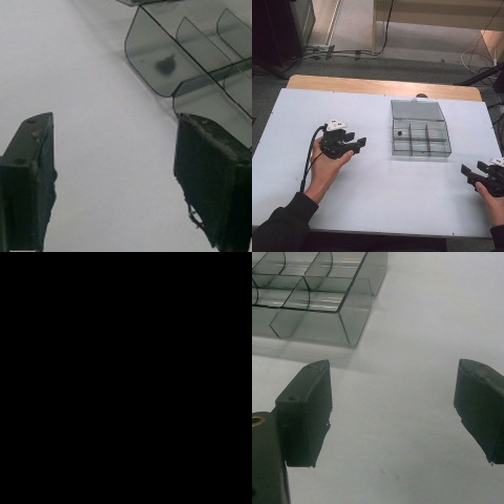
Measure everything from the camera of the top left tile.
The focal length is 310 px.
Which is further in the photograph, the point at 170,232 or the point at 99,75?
the point at 99,75

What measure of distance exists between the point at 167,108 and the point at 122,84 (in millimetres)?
38

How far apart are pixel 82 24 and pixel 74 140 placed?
12.0cm

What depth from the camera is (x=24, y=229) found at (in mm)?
74

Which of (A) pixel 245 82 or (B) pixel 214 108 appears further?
(A) pixel 245 82

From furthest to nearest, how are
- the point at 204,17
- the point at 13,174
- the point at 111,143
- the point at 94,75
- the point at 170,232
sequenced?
the point at 204,17
the point at 94,75
the point at 111,143
the point at 170,232
the point at 13,174

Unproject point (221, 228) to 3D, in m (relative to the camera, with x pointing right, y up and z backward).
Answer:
(0.024, -0.026, -0.081)

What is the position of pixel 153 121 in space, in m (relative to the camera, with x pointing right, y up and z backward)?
(0.018, 0.003, -0.221)

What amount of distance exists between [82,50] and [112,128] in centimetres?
7.6

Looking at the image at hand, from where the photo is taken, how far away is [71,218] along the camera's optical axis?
15.8cm

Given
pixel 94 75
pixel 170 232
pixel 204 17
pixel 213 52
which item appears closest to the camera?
pixel 170 232

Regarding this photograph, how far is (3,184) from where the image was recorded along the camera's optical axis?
0.071 meters

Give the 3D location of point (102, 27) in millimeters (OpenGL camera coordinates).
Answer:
(-21, 85, -268)

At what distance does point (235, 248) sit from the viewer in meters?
0.082

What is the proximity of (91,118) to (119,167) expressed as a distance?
1.54 inches

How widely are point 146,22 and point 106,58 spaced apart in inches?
1.73

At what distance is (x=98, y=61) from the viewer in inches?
9.43

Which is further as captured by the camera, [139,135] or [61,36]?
[61,36]

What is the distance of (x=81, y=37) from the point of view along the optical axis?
9.84 inches

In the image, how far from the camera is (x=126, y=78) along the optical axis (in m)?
0.238

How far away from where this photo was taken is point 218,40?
31.1 centimetres

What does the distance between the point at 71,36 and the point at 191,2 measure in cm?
10.1

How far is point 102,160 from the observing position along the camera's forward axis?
18.7 centimetres
